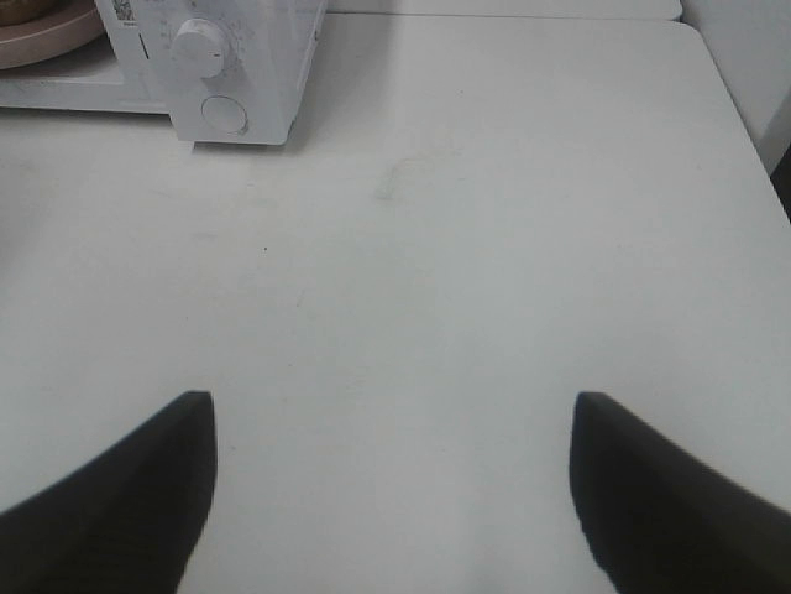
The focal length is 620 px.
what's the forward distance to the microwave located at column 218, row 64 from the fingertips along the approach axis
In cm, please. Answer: 36.7 cm
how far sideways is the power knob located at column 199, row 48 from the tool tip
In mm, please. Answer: left 129 mm
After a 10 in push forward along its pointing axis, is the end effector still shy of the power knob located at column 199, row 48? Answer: yes
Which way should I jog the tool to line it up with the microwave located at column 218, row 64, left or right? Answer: left
